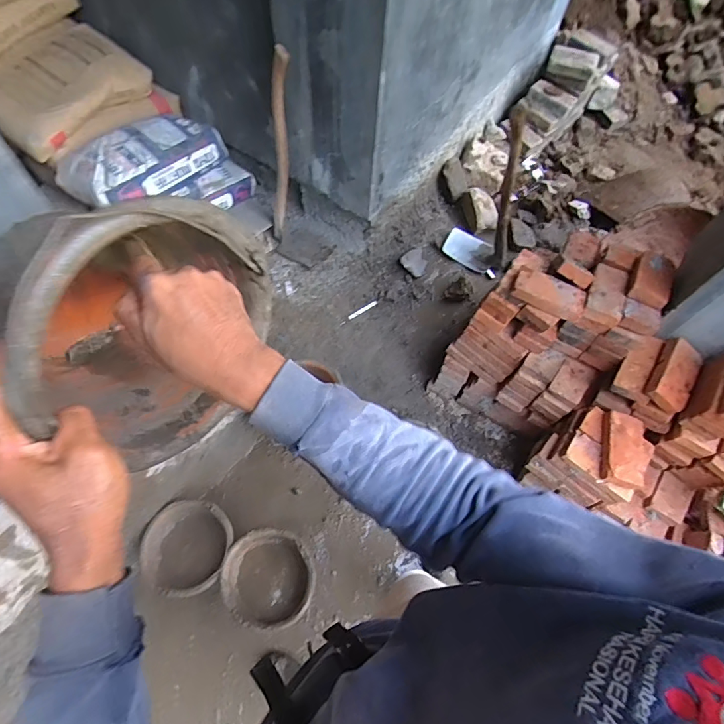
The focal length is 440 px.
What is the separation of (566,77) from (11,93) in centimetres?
227.3

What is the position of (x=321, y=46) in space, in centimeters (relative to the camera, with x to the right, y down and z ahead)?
(-11.5, -90.1, 126.5)

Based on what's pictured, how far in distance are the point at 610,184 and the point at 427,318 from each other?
1192 mm

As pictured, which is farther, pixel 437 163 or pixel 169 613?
pixel 437 163

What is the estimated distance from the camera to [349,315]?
1.770m

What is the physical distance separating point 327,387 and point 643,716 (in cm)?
27.1

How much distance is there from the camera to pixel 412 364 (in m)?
1.703

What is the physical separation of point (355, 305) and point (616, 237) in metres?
1.076

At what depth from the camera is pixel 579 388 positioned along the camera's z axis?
1281mm

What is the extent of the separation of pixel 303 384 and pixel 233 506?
1265mm

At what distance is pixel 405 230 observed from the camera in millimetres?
1968

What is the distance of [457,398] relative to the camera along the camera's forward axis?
1.593 m

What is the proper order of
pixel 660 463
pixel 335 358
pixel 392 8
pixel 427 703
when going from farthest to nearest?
pixel 335 358, pixel 660 463, pixel 392 8, pixel 427 703

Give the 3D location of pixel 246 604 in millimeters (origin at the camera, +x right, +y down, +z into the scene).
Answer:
(-320, 675, 1233)

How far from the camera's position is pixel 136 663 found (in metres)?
0.319

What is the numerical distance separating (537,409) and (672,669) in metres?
1.212

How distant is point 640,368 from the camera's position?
1.185m

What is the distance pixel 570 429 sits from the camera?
1.205m

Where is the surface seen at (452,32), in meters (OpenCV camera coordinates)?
(0.305, -1.112, 1.493)

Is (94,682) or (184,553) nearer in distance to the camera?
(94,682)

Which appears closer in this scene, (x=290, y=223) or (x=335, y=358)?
(x=335, y=358)

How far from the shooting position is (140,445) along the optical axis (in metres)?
0.422

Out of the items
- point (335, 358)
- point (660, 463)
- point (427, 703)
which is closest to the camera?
point (427, 703)
